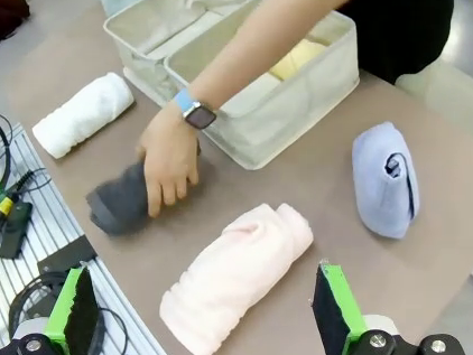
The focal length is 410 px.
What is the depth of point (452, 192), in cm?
55.6
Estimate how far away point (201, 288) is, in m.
0.502
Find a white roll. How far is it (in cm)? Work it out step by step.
Location: (104, 99)
Edges: (41, 144), (126, 84)
Size in pixels = sqrt((126 - 41)**2 + (144 - 84)**2) = 104 px
True size ~ 21.1 cm
Distance = focal length * true size / size in pixels = 410 * 21.1 / 104 = 83.2 cm
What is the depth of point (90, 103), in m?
0.785
